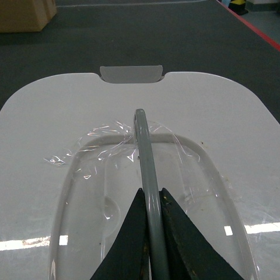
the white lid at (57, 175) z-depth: 13.9 cm
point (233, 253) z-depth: 11.0 cm
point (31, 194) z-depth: 12.8 cm
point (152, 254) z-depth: 7.4 cm
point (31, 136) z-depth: 16.3 cm
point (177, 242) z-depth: 6.8 cm
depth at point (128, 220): 7.8 cm
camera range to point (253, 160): 15.5 cm
